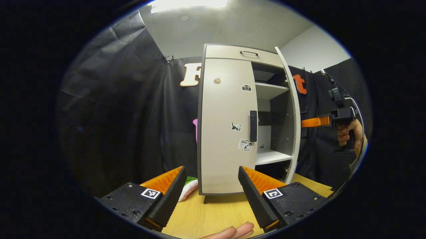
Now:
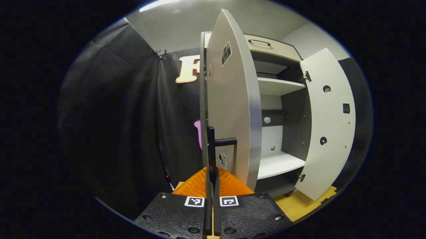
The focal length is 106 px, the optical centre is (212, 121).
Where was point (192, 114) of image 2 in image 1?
[191, 113]
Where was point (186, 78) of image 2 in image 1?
[189, 82]
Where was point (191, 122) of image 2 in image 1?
[190, 120]
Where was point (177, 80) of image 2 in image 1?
[181, 83]
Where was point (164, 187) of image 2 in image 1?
hidden
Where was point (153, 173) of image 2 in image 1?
[151, 163]
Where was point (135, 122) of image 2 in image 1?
[142, 114]
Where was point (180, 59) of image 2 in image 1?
[185, 65]
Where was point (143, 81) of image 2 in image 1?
[153, 81]
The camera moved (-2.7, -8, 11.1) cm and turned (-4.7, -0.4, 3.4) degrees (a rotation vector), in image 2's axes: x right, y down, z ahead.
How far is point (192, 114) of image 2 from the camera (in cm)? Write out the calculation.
In image 1: (191, 113)
Lens distortion: small
With the camera's turn undone = (191, 113) rotated by (4.7, 0.4, -3.4) degrees = (191, 105)
Parallax in y = 105 - 114 = -9 px, too small to triangulate
Depth ~ 75.0 cm
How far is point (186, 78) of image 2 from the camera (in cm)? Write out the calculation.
In image 1: (189, 82)
Lens distortion: too large to triangulate
Depth ~ 72.6 cm
